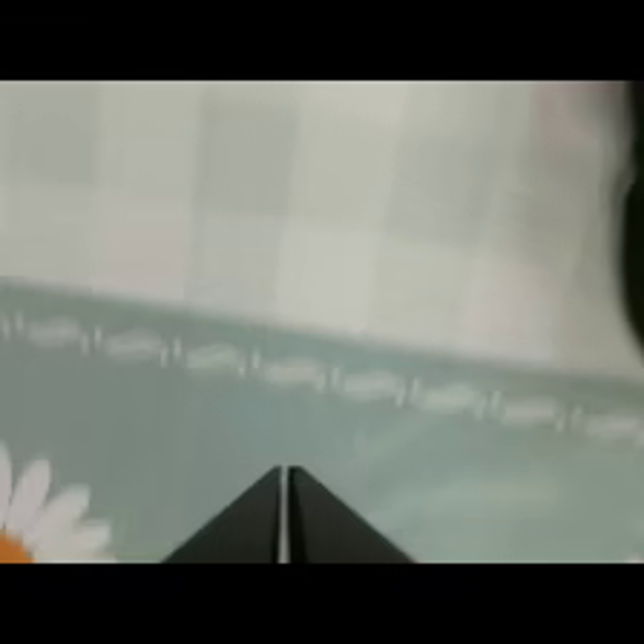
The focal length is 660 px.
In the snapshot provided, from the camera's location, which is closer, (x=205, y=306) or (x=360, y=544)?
(x=360, y=544)

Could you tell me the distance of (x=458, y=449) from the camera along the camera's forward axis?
12.17 inches

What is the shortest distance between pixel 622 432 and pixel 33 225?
0.925 ft

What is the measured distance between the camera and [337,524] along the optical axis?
0.151 m

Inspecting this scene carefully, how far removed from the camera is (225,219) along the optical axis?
289mm

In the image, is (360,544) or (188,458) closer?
(360,544)

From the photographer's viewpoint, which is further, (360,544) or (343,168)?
(343,168)

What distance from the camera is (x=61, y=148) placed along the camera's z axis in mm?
283

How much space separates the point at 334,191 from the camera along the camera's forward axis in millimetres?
282

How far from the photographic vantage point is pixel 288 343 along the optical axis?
303 millimetres

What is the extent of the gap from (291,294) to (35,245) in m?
0.117

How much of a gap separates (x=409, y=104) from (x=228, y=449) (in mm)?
174

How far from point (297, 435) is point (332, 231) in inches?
3.81

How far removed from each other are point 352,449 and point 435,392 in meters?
0.048

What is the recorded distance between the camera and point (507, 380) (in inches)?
11.78

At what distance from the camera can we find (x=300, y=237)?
289 millimetres

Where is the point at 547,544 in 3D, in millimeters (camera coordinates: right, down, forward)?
(129, 90, 317)

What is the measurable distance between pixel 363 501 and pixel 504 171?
163 mm

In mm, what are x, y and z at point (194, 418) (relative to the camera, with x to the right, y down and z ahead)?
(-41, 29, 315)

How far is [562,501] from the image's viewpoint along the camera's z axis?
1.022 ft

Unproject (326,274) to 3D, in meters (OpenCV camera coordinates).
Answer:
(0.021, -0.037, 0.293)
